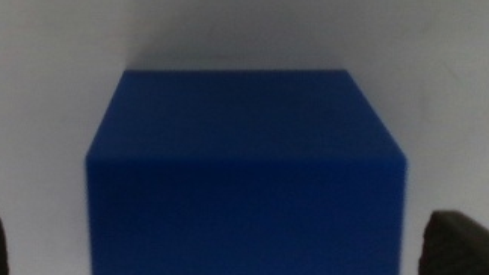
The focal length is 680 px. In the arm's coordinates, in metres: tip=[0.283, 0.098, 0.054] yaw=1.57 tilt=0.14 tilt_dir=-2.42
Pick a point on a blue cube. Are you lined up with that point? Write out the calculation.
Blue cube: pixel (243, 201)
Spot straight below the gripper: (213, 257)
Gap right in the image ≈ 0.005 m
Gap up in the image ≈ 0.011 m
Image right, in the arm's axes = (cos(yaw), sin(yaw)) = (cos(1.57), sin(1.57)) = (0.001, 1.000)
Image up, in the arm's axes = (-sin(yaw), cos(yaw)) = (-1.000, 0.001)
Move = gap right · image right + gap up · image up = 0.005 · (0.001, 1.000) + 0.011 · (-1.000, 0.001) = (-0.011, 0.005) m
Target = tip + move = (0.283, 0.098) + (-0.011, 0.005) = (0.272, 0.103) m
Length of the move = √((-0.011)² + 0.005²) = 0.012 m
Lined up (within 0.02 m)? 0.012 < 0.02, so yes
